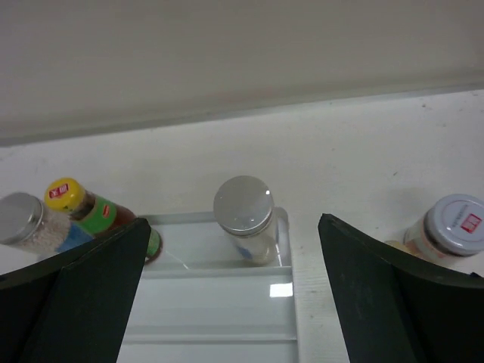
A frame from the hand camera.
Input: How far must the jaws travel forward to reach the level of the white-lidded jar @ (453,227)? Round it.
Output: 7 cm
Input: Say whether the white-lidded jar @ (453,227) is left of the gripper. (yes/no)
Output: no
